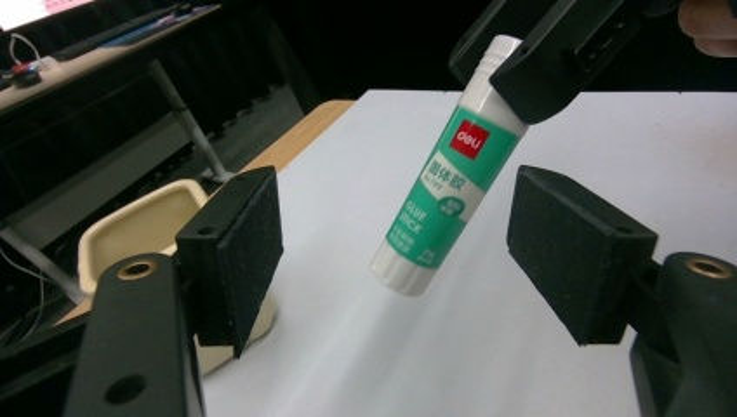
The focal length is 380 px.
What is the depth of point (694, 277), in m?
0.065
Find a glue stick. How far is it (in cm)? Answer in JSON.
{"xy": [444, 179], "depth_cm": 13.1}
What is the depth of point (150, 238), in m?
0.273
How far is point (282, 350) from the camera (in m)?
0.271
